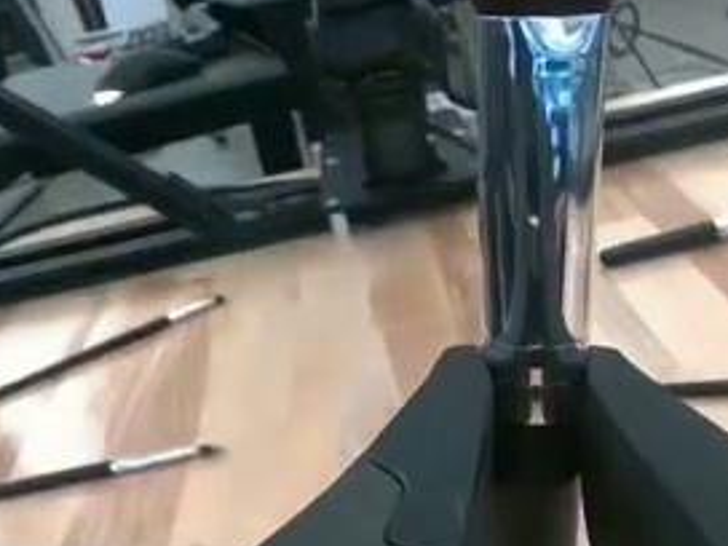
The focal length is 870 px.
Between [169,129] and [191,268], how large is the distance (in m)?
0.39

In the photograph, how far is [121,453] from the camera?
1.374 feet

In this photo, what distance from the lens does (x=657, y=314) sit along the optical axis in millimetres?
413

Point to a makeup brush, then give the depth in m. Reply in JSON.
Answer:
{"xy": [533, 95], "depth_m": 0.087}

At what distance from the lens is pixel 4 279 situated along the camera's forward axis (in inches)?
25.14

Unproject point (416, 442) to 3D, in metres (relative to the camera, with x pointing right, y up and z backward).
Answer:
(0.005, -0.015, -0.079)

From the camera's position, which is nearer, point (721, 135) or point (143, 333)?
point (143, 333)

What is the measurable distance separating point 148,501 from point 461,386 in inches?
12.25

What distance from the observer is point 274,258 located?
0.60 m

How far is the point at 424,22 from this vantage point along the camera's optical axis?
1.867ft

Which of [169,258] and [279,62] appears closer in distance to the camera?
[169,258]

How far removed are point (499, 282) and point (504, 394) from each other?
1.2cm

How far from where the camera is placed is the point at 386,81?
587 millimetres

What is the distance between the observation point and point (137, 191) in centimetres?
61.6

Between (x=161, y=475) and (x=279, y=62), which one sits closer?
(x=161, y=475)

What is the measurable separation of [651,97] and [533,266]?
2.231ft

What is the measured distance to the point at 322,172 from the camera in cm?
65.4

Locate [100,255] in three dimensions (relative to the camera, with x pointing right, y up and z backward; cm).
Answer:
(-18.6, 1.3, -64.0)
